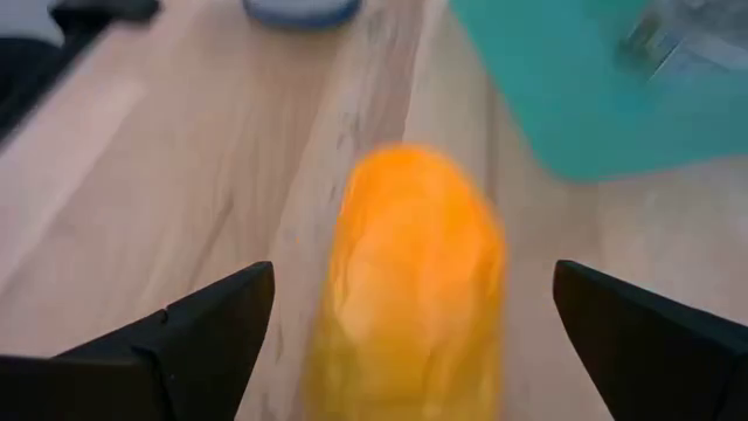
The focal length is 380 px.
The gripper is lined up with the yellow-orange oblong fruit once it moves 0.3 centimeters to the left and 2.1 centimeters down.
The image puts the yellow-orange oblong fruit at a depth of 10.7 centimeters.
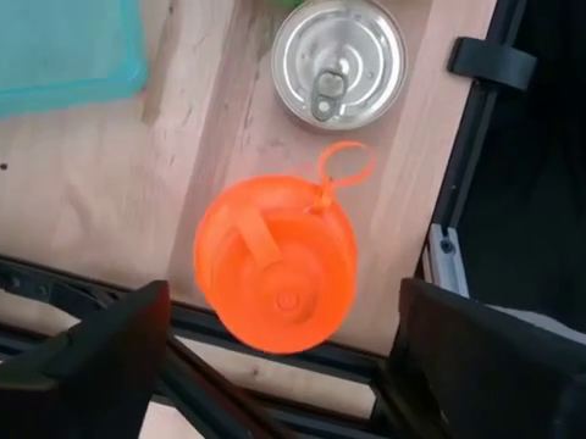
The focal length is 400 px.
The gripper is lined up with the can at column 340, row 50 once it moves 4.8 centimeters to the right and 7.3 centimeters up.
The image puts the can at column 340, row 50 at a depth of 25.0 centimeters.
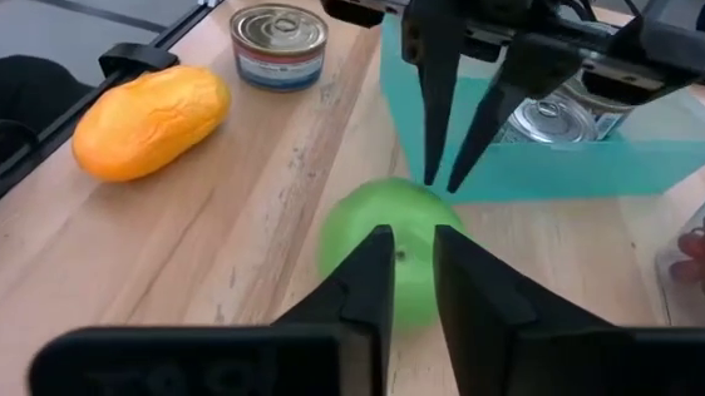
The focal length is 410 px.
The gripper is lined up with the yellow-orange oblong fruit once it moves 14.6 centimeters to the left and 0.1 centimeters up.
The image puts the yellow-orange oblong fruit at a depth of 24.8 centimeters.
